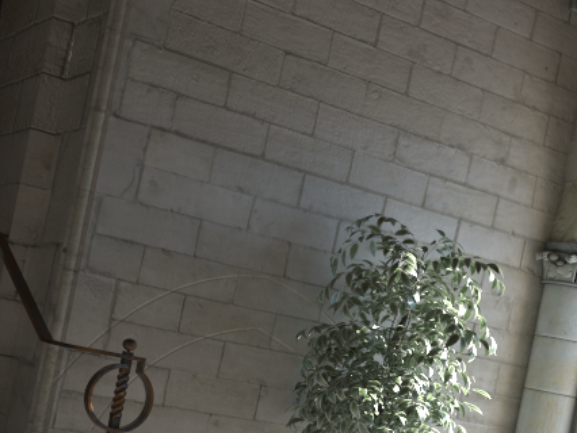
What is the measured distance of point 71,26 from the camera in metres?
4.59

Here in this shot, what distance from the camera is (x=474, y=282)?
4521 mm

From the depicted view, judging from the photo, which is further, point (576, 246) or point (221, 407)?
point (576, 246)

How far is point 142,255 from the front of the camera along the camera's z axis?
4.28m

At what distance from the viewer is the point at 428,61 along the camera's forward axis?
4.85m

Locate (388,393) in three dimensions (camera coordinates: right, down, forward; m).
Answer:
(0.35, 0.63, 4.27)

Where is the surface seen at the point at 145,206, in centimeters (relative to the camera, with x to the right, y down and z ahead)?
(-49, -3, 429)

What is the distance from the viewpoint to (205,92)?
4.40 metres

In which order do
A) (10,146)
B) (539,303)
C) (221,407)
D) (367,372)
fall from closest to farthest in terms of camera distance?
(367,372), (221,407), (10,146), (539,303)

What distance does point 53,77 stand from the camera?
14.9 feet

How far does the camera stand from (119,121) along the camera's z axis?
14.0ft

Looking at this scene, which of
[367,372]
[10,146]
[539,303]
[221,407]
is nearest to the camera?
[367,372]

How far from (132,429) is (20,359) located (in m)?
0.65

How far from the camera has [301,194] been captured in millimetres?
4573

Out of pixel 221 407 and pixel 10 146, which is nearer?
pixel 221 407

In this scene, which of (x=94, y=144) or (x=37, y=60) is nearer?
(x=94, y=144)

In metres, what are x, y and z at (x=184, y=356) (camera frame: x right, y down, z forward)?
(-0.37, 0.50, 4.34)

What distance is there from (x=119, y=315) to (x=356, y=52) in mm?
1361

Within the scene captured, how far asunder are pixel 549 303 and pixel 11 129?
7.35ft

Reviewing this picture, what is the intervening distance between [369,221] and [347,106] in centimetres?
45

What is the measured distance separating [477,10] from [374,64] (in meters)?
0.55

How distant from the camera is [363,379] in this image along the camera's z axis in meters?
4.11

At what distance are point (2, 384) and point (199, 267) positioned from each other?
0.83m
